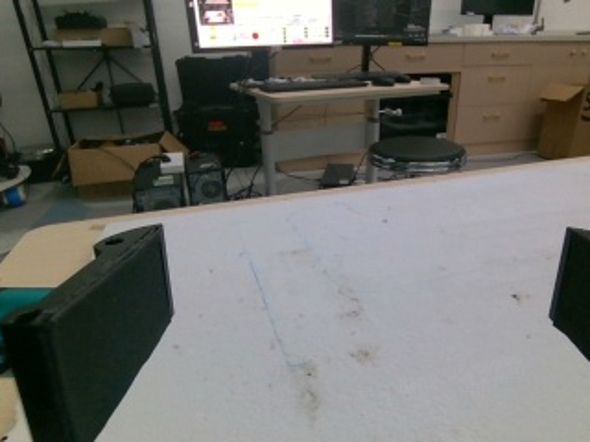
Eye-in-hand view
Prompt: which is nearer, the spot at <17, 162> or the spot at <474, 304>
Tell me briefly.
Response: The spot at <474, 304> is in front.

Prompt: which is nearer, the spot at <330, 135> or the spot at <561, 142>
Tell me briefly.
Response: The spot at <330, 135> is in front.

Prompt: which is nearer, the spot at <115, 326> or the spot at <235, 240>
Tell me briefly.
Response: The spot at <115, 326> is in front.

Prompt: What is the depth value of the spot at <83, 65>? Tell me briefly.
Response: 9.5 ft from the camera.

